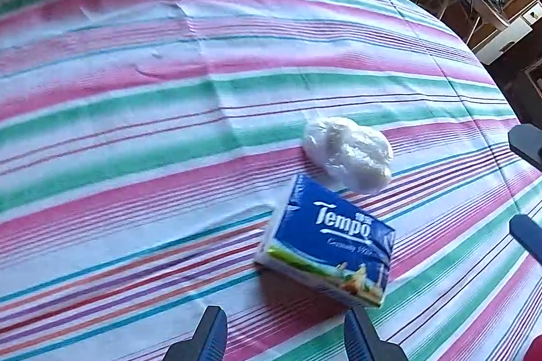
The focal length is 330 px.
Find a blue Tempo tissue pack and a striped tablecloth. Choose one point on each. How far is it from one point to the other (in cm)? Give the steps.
Blue Tempo tissue pack: pixel (328, 250), depth ≈ 17.1 cm
Striped tablecloth: pixel (80, 154), depth ≈ 15.7 cm
Gap in the image plane ≈ 15.0 cm
Depth gap = 17.1 - 15.7 = 1.4 cm
Total distance = √(gap in the image plane² + depth gap²) = √(15.0² + 1.4²) = 15.1 cm
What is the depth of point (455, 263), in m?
0.246
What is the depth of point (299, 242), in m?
0.166
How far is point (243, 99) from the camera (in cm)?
21.6
